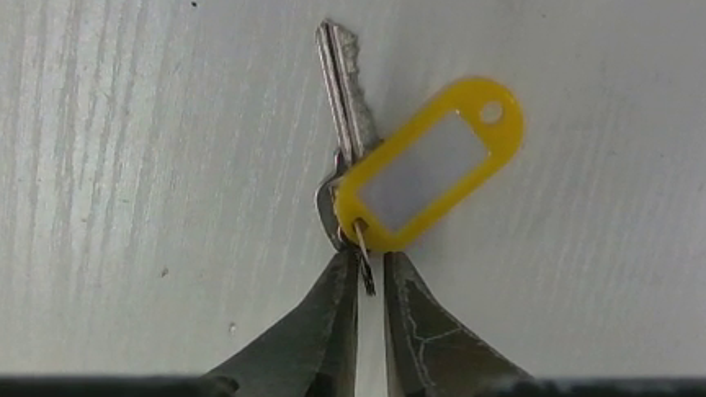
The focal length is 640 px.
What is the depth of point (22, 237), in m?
0.14
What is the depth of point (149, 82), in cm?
13.7
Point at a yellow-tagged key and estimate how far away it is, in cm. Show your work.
Position in the image: (468, 131)
Edges: (348, 234), (512, 93)
Apparent span = √((512 − 348)² + (234 − 93)²) = 216 px
Real span ≈ 4.9 cm
Depth = focal length × real span / apparent span = 640 × 4.9 / 216 = 14.5 cm
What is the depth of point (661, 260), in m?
0.16
